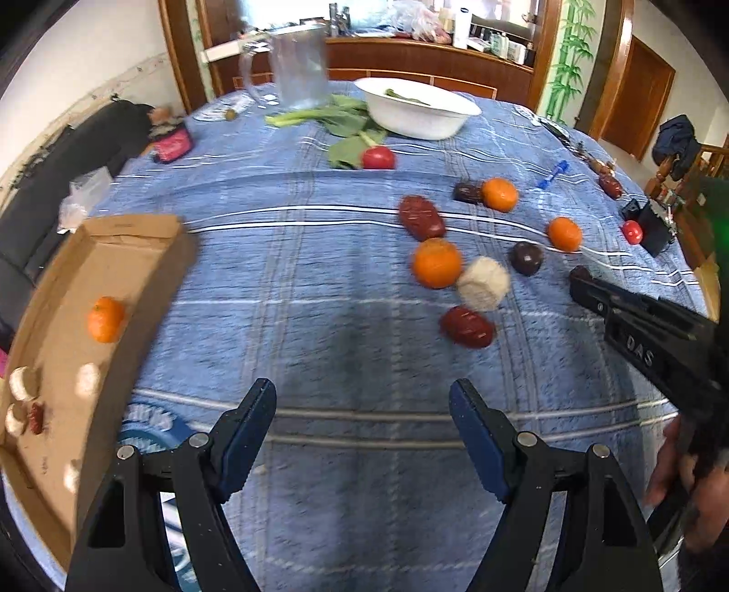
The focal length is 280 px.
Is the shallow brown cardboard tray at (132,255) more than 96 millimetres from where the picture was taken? Yes
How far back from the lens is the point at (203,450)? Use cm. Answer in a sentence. The point at (203,450) has a depth from the camera of 6.3 centimetres.
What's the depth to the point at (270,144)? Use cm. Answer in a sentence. Seen from the camera, the point at (270,144) lies at a depth of 28.9 centimetres.
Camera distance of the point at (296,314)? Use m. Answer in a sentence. The distance between the lens and the point at (296,314) is 0.170 metres.
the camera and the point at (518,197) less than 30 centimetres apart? Yes
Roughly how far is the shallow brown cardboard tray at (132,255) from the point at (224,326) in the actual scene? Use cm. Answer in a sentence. The estimated distance from the point at (224,326) to the shallow brown cardboard tray at (132,255) is 15.1 centimetres.
